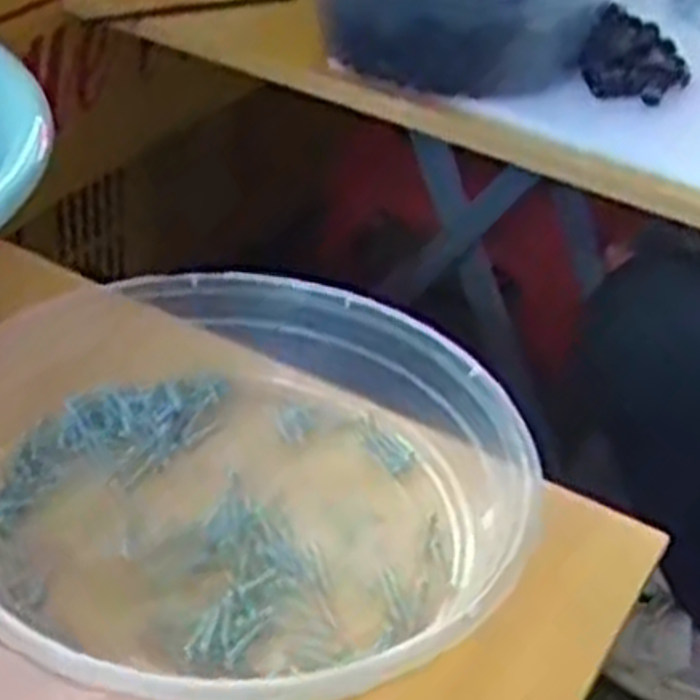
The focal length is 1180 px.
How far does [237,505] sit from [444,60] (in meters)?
0.473

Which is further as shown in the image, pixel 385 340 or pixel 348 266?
pixel 348 266

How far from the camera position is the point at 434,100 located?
0.819m

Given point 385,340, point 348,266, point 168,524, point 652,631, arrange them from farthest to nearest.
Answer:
point 348,266 → point 652,631 → point 385,340 → point 168,524

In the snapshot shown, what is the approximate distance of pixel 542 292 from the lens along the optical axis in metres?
1.037

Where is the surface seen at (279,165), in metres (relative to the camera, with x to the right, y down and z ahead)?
(-0.074, -0.192, 1.246)

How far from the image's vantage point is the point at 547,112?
0.856 meters

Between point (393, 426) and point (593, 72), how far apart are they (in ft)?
1.507

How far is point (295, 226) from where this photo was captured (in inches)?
51.32

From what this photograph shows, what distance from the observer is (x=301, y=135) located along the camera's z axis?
1.220m

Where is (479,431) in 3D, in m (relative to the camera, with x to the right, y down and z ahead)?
(0.048, 0.030, 0.438)

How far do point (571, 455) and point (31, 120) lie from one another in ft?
2.435

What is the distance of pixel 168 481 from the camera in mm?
428

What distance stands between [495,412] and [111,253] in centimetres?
80.6

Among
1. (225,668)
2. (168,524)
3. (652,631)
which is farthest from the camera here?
(652,631)

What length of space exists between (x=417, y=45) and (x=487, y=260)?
10.70 inches

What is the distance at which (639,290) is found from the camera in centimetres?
93.5

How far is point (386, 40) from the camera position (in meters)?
0.797

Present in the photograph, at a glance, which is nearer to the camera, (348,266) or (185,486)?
(185,486)

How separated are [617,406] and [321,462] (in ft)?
2.061

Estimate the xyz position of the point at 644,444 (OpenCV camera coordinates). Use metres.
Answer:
(0.255, 0.082, 1.028)

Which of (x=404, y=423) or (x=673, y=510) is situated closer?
(x=404, y=423)

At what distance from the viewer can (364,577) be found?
40.1cm
